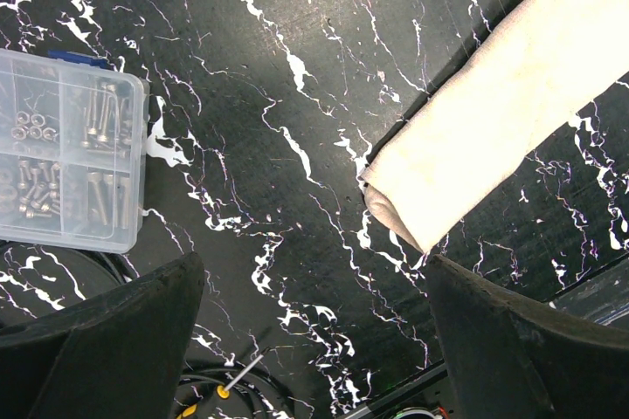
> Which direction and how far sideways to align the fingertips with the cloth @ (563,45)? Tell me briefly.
Around 18.9 cm to the right.
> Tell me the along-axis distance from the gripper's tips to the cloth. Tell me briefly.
19.8 cm.
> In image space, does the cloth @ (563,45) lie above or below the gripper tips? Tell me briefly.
The cloth @ (563,45) appears above the gripper tips in the image.
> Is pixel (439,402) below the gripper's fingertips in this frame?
Yes.
